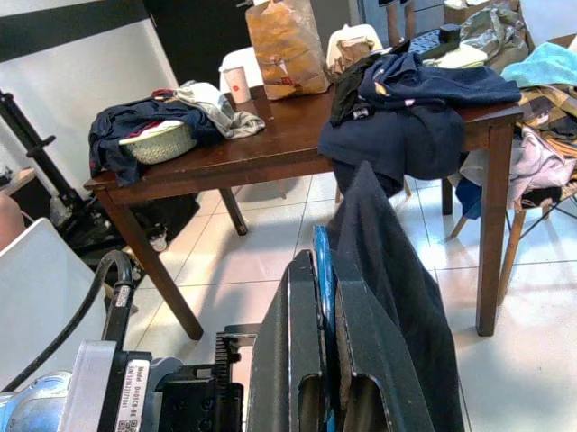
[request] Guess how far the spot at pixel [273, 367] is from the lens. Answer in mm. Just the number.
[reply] 68
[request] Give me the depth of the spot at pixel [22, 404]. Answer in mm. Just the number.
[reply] 153
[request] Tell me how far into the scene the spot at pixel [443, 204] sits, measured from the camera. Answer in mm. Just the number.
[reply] 1391
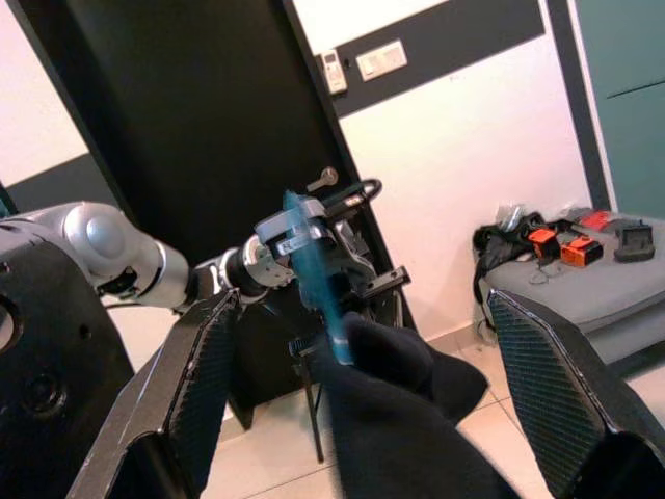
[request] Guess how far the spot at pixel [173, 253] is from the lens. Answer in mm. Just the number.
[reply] 415
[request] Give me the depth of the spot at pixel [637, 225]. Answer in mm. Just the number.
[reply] 1093
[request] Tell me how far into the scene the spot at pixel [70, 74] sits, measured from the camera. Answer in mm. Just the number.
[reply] 1191
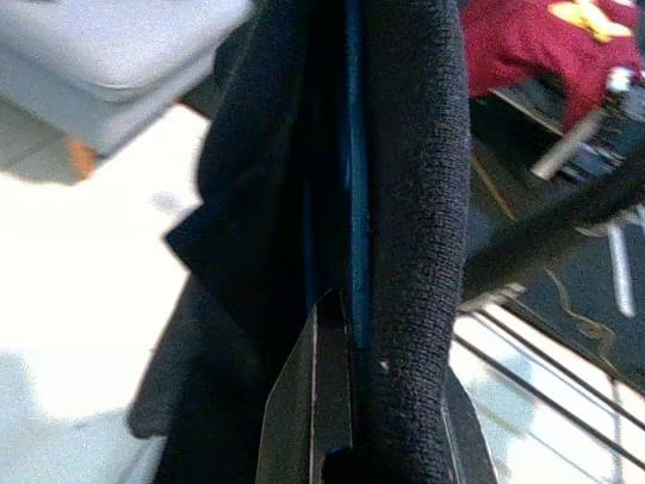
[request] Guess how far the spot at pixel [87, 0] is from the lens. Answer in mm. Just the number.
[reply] 821
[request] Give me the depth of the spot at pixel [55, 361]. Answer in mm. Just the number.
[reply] 781
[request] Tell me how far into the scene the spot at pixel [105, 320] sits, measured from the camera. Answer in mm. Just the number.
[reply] 856
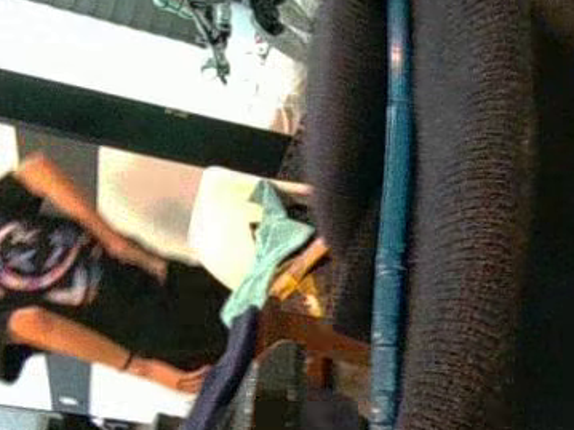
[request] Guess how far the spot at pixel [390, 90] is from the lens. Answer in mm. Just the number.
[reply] 106
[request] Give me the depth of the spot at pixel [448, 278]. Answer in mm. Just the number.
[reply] 67
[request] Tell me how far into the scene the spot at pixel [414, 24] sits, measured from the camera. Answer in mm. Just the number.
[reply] 96
